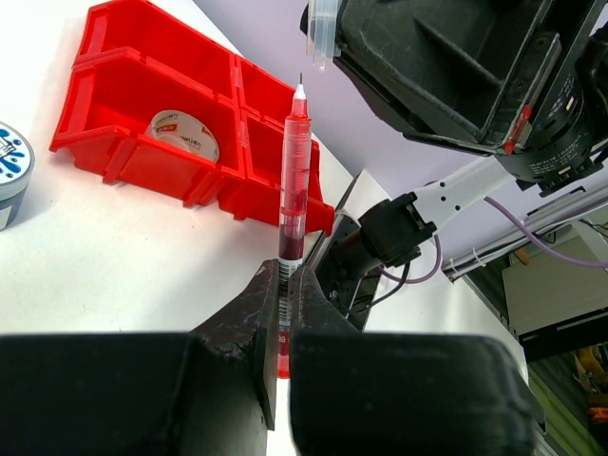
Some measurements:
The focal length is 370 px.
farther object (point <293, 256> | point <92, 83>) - Point <92, 83>
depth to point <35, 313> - 28.6 centimeters
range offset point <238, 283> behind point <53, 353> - 40.2 centimeters
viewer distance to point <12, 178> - 25.8 centimeters
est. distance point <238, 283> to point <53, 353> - 40.8 centimeters
